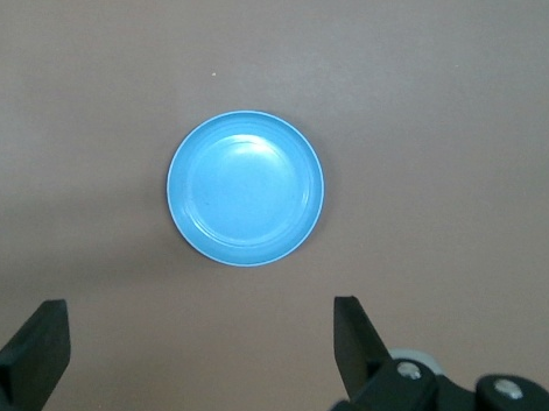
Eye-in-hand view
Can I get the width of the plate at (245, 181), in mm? 198 mm
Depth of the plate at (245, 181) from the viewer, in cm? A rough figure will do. 59 cm
